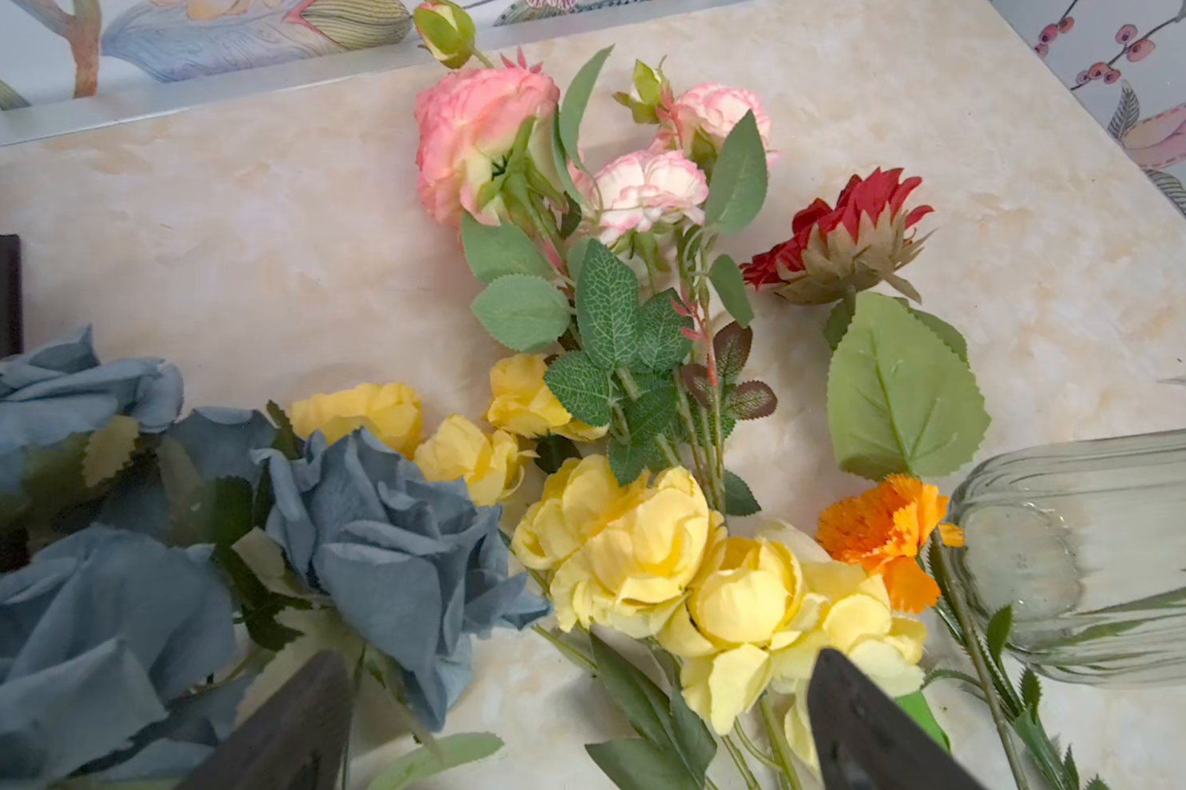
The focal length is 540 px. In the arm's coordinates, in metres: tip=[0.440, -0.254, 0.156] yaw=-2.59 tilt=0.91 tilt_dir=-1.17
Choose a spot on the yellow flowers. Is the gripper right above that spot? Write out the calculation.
Yellow flowers: at (637, 560)
Going straight down, the gripper lands at: (515, 660)
Gap right in the picture ≈ 0.032 m
Gap up in the picture ≈ 0.029 m
Picture right, in the arm's axes = (cos(yaw), sin(yaw)) = (cos(-2.59), sin(-2.59)) = (-0.852, -0.524)
Picture up, in the arm's axes = (-sin(yaw), cos(yaw)) = (0.524, -0.852)
Move = gap right · picture right + gap up · picture up = 0.032 · (-0.852, -0.524) + 0.029 · (0.524, -0.852) = (-0.012, -0.041) m
Goal = tip + move = (0.440, -0.254) + (-0.012, -0.041) = (0.428, -0.295) m
Distance to move = √((-0.012)² + (-0.041)²) = 0.043 m
Lined up (within 0.02 m)? 0.043 ≥ 0.02, so no
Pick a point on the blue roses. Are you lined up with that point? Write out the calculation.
Blue roses: at (361, 542)
Going straight down, the gripper lands at: (515, 660)
Gap right in the picture ≈ -0.049 m
Gap up in the picture ≈ 0.028 m
Picture right, in the arm's axes = (cos(yaw), sin(yaw)) = (cos(-2.59), sin(-2.59)) = (-0.852, -0.524)
Picture up, in the arm's axes = (-sin(yaw), cos(yaw)) = (0.524, -0.852)
Move = gap right · picture right + gap up · picture up = -0.049 · (-0.852, -0.524) + 0.028 · (0.524, -0.852) = (0.056, 0.002) m
Goal = tip + move = (0.440, -0.254) + (0.056, 0.002) = (0.496, -0.252) m
Distance to move = √(0.056² + 0.002²) = 0.056 m
Lined up (within 0.02 m)? 0.056 ≥ 0.02, so no
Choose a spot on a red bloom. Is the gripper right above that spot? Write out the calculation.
Red bloom: at (844, 235)
Going straight down, the gripper lands at: (515, 660)
Gap right in the picture ≈ 0.143 m
Gap up in the picture ≈ 0.171 m
Picture right, in the arm's axes = (cos(yaw), sin(yaw)) = (cos(-2.59), sin(-2.59)) = (-0.852, -0.524)
Picture up, in the arm's axes = (-sin(yaw), cos(yaw)) = (0.524, -0.852)
Move = gap right · picture right + gap up · picture up = 0.143 · (-0.852, -0.524) + 0.171 · (0.524, -0.852) = (-0.032, -0.221) m
Goal = tip + move = (0.440, -0.254) + (-0.032, -0.221) = (0.408, -0.475) m
Distance to move = √((-0.032)² + (-0.221)²) = 0.223 m
Lined up (within 0.02 m)? 0.223 ≥ 0.02, so no
